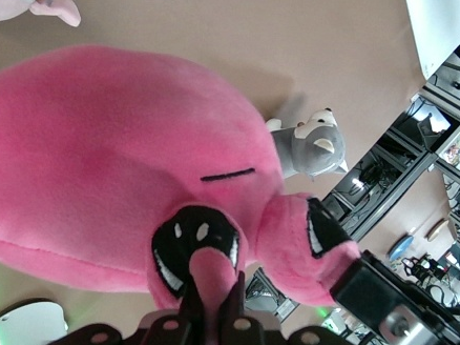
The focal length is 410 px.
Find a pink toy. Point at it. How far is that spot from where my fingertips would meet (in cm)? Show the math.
Where the fingertips would meet: pixel (216, 309), depth: about 16.4 cm
Pink toy: pixel (102, 168), depth: about 19.0 cm
Forward = object depth - fingertip depth = 19.0 - 16.4 = 2.6 cm
Right of the fingertips: about -5.5 cm
Down from the fingertips: about -5.6 cm
Straight-line distance = sqrt(forward^2 + right^2 + down^2) = sqrt(2.6^2 + (-5.5)^2 + (-5.6)^2) = 8.3 cm
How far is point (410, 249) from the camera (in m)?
2.419
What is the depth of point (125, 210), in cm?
18.8
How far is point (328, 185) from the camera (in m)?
1.191
